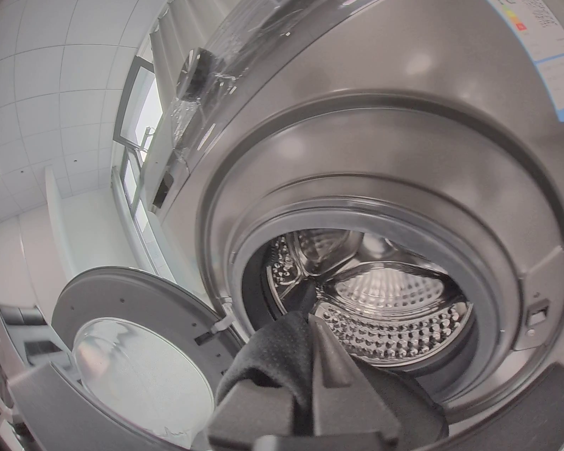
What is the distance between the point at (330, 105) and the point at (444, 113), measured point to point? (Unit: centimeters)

7.1 centimeters

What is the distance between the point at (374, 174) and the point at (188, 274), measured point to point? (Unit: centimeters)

37.2 centimeters

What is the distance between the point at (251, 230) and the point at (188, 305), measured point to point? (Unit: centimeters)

19.3 centimeters

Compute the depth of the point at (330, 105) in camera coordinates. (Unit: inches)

4.2 inches

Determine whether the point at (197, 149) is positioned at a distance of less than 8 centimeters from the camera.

no

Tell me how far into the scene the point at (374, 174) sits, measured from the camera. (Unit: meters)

0.112 meters

